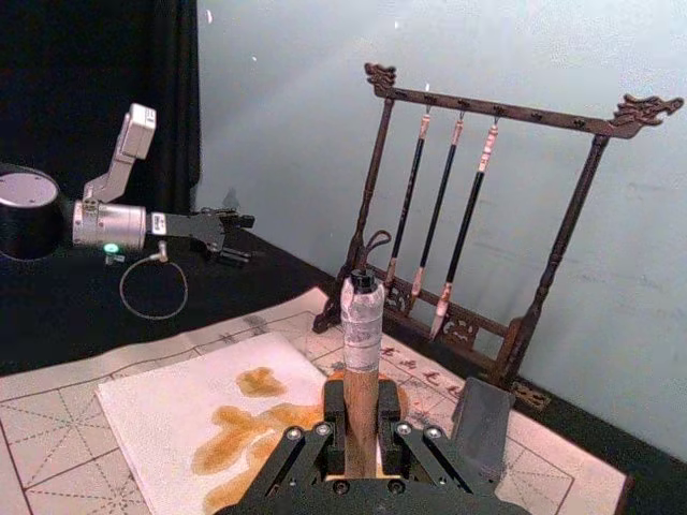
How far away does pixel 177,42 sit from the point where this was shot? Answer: About 98.1 cm from the camera.
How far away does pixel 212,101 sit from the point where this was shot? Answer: About 101.4 cm from the camera.
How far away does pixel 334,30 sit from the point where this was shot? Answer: About 73.1 cm from the camera.
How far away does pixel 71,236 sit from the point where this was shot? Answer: About 46.8 cm from the camera.
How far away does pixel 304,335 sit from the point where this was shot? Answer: About 60.2 cm from the camera.
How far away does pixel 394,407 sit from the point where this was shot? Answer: About 14.3 cm from the camera.
